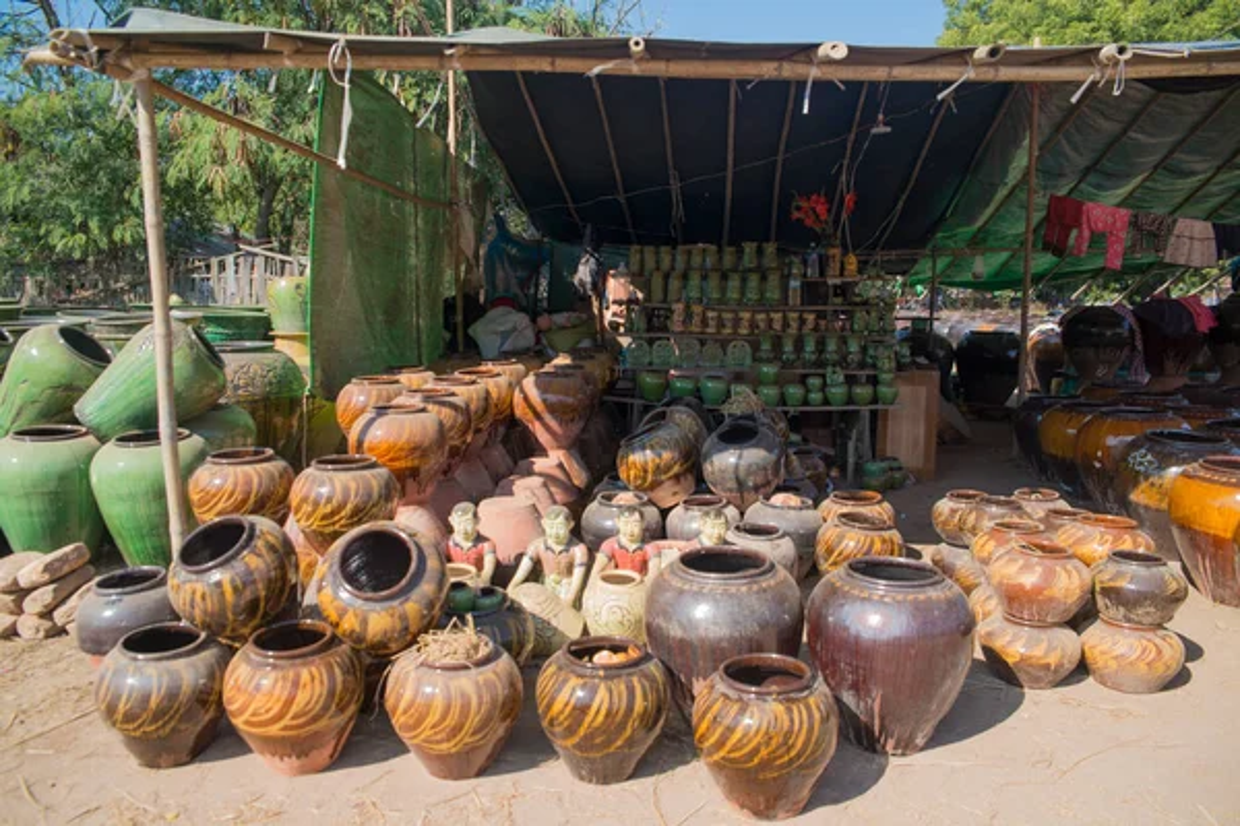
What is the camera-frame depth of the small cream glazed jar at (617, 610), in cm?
342.0
